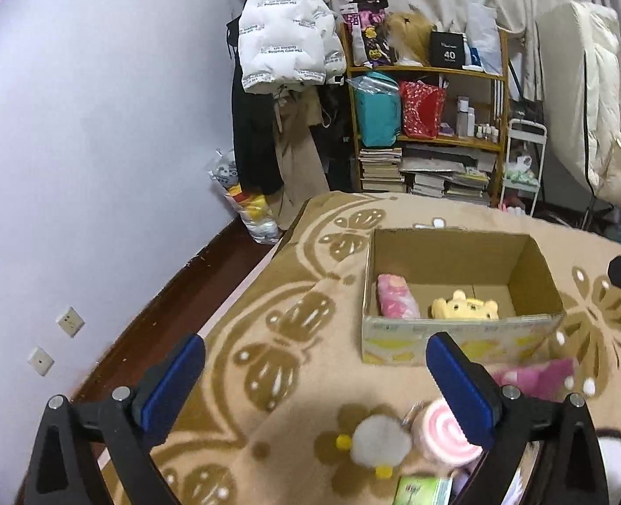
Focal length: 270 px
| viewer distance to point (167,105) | 88.3 cm. |
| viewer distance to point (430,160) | 113.6 cm. |
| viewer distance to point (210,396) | 31.9 cm. |
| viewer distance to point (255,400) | 31.2 cm. |
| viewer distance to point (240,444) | 26.5 cm. |
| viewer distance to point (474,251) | 33.9 cm. |
